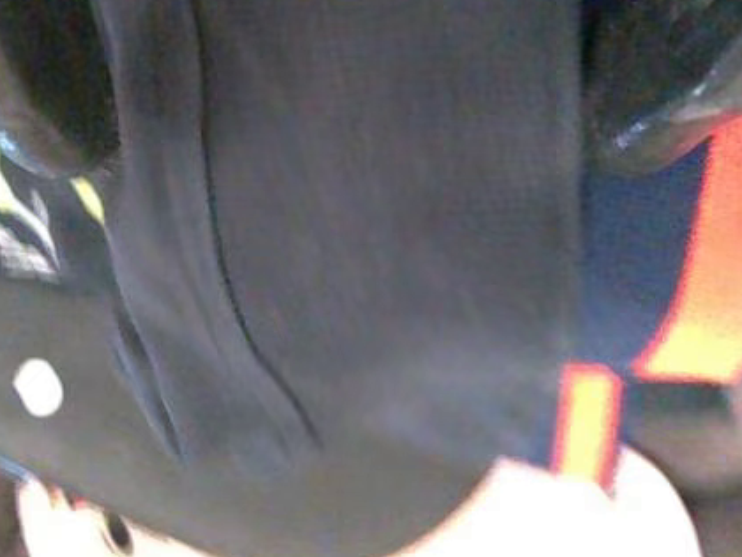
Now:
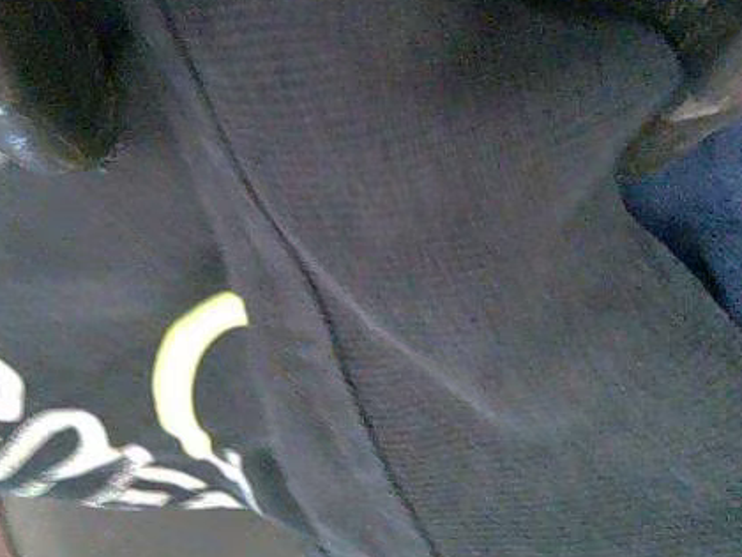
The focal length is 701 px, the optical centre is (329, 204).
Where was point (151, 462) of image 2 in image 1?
out of view
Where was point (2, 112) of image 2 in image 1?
on the gripper
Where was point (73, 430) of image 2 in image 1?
out of view
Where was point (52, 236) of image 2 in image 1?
out of view
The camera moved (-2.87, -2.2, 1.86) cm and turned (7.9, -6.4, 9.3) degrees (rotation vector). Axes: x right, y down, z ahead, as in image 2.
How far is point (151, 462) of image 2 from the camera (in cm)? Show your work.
In image 1: out of view, so can't triangulate
Depth ≈ 16.1 cm
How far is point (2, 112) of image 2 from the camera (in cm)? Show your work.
In image 1: it moves with the camera, so can't triangulate
Depth ≈ 7.3 cm
